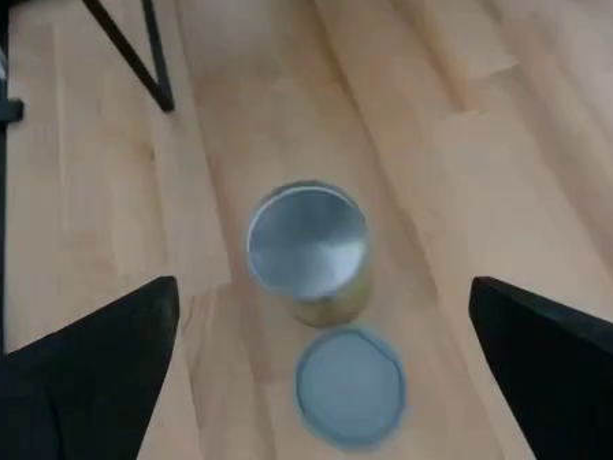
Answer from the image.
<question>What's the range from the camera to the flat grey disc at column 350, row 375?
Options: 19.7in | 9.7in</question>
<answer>9.7in</answer>
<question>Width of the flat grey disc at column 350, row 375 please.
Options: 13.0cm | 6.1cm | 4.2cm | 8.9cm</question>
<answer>6.1cm</answer>
